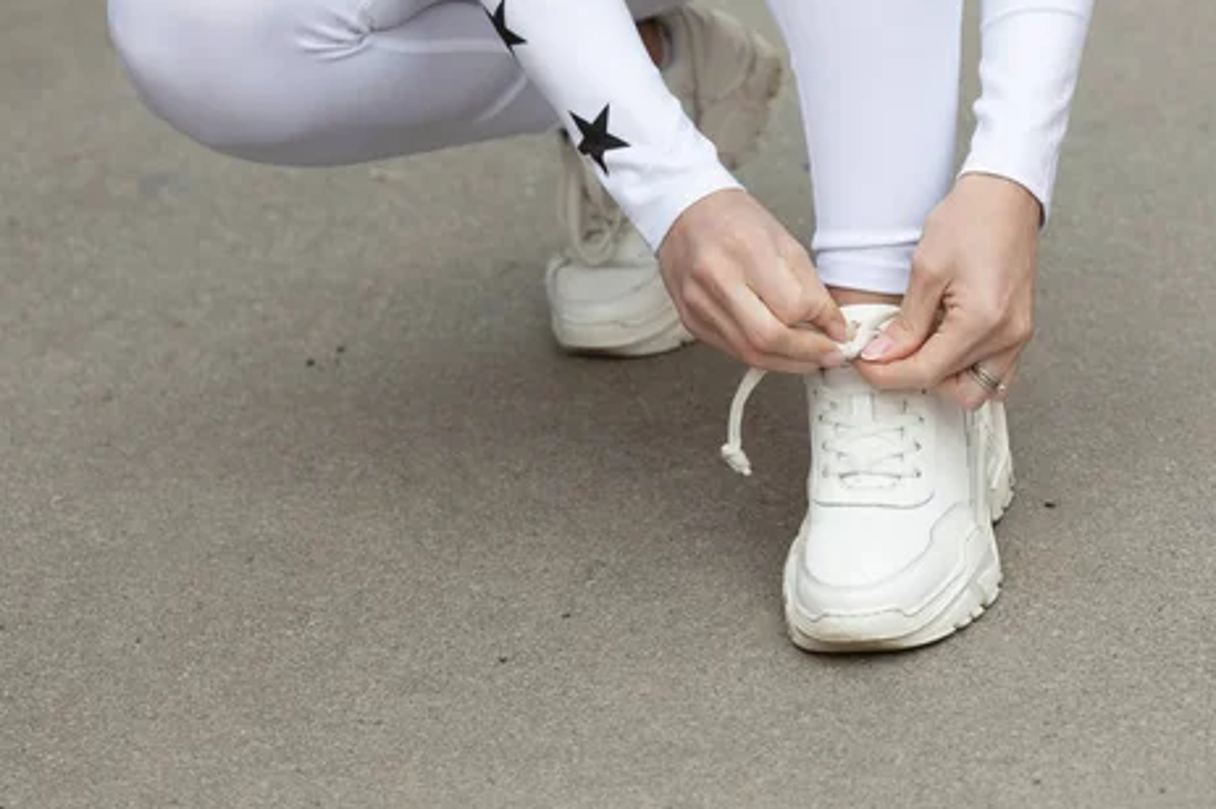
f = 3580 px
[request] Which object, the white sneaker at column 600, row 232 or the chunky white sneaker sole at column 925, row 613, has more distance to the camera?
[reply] The white sneaker.
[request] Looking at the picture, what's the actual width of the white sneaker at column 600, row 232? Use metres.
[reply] 0.101 metres.
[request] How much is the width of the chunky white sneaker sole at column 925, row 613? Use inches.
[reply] 3.4 inches.
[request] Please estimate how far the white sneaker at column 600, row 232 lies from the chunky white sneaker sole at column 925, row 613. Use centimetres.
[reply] 42.6 centimetres.
